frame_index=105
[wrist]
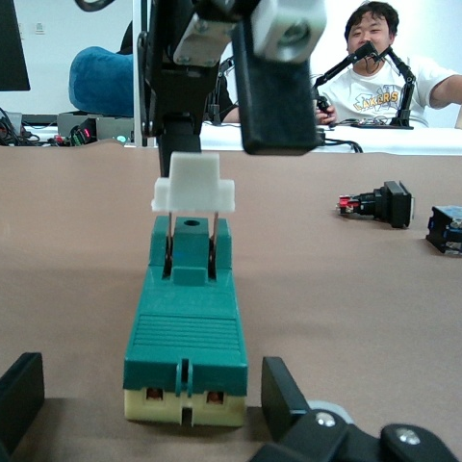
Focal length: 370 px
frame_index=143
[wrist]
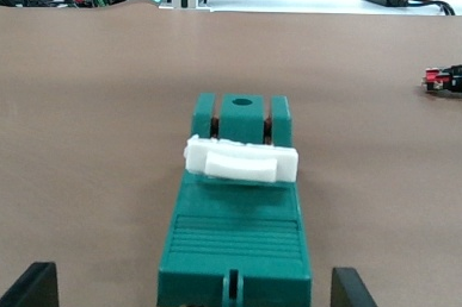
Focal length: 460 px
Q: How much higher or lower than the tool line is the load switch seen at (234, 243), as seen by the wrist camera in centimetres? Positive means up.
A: 3
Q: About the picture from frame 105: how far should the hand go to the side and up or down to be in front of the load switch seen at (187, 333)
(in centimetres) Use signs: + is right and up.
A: 1, 3
